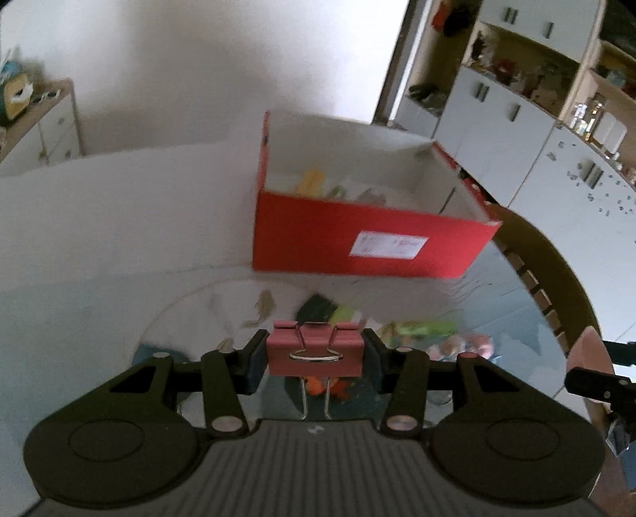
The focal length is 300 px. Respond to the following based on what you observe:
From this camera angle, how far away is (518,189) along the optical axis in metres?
1.602

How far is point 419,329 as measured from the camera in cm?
28.4

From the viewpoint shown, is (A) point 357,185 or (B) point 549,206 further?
(B) point 549,206

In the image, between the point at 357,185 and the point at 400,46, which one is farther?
the point at 400,46

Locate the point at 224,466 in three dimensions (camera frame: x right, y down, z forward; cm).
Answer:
(-1.7, 3.7, 4.3)

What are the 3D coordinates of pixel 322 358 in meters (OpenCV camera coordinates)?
(0.003, 0.043, 0.129)

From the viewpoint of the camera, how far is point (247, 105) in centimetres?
100.9

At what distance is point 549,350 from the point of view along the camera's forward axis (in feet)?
1.009

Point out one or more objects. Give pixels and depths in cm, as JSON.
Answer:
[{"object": "pink binder clip", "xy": [315, 354], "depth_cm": 13.2}, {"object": "red box", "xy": [358, 243], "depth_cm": 28.9}, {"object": "table", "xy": [99, 247], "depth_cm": 28.5}]

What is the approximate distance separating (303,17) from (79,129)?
0.936 metres

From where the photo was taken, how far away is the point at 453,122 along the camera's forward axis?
6.633 ft

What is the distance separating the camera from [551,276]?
44.0 centimetres

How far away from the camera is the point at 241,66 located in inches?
34.39

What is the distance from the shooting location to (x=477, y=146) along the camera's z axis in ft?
6.120

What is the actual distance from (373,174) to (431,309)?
0.244 m

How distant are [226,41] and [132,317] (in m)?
0.987

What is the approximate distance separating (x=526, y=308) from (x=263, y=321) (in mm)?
373

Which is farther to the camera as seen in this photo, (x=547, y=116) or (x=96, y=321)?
(x=547, y=116)
